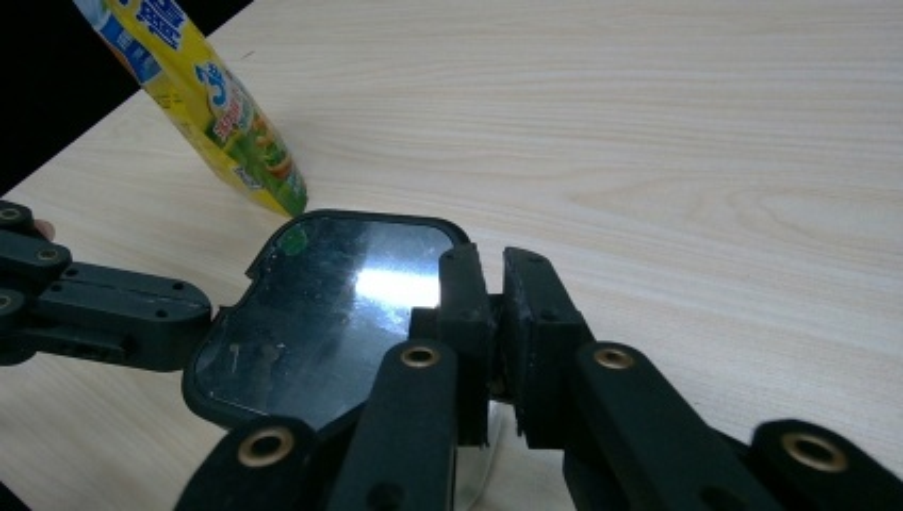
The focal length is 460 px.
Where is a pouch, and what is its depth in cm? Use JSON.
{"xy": [216, 109], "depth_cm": 24.1}
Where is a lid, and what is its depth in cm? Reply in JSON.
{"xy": [322, 309], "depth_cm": 11.3}
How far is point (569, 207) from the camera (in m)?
0.249
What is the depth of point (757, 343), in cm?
18.1
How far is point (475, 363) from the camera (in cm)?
7.6
